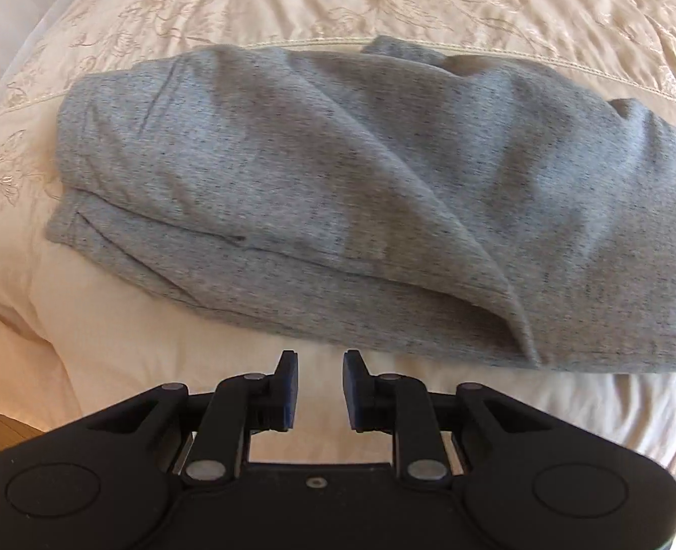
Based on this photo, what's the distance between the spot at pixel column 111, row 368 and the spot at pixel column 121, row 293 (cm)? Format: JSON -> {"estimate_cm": 6.0}
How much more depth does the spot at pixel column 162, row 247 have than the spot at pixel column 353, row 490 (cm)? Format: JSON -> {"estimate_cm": 18.0}
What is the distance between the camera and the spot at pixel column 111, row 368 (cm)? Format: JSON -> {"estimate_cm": 24.3}
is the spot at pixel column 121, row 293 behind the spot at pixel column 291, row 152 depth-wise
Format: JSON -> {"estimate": true}
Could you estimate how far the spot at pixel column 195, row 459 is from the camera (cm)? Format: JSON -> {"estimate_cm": 6.1}
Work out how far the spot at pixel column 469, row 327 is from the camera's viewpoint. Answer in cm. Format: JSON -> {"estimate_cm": 19.8}
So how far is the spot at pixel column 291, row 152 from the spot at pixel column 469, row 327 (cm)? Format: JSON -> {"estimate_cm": 14.7}
